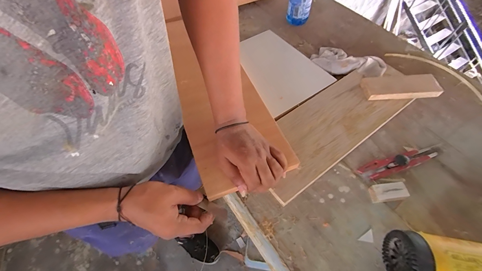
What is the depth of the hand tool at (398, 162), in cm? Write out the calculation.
Edge pixels: (359, 174), (440, 149)
Real size across the view: about 15.5 cm
Size in pixels = sqrt((440 - 359)^2 + (174 - 149)^2) = 85 px
Focal length: about 230 px
Depth = focal length * real size / size in pixels = 230 * 15.5 / 85 = 41.9 cm
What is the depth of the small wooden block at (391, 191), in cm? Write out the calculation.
Edge pixels: (369, 195), (407, 189)
Real size across the view: about 6.5 cm
Size in pixels = sqrt((407 - 369)^2 + (195 - 189)^2) = 38 px
Depth = focal length * real size / size in pixels = 230 * 6.5 / 38 = 39.3 cm
